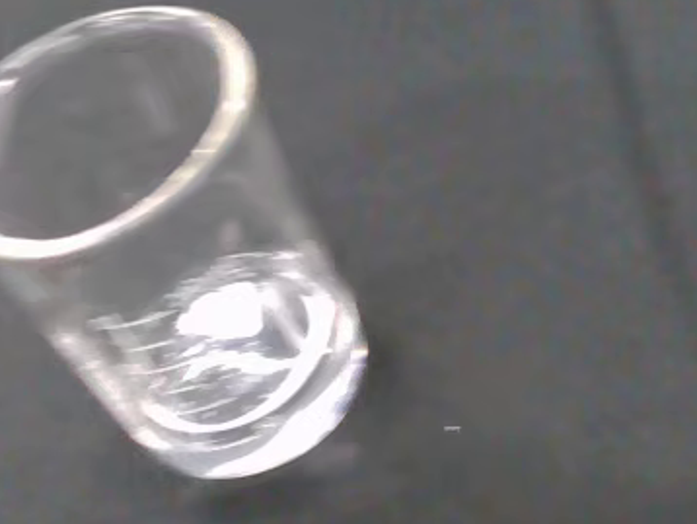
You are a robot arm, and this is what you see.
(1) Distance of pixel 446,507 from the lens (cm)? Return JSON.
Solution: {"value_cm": 27.1}
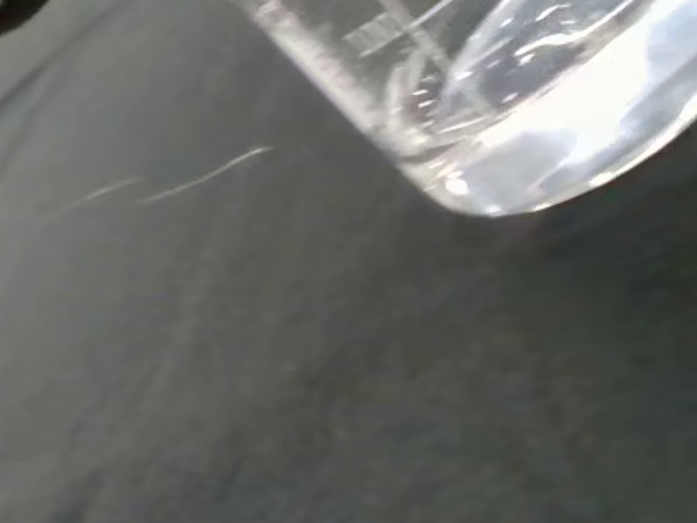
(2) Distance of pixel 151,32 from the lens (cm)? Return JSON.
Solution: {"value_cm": 43.9}
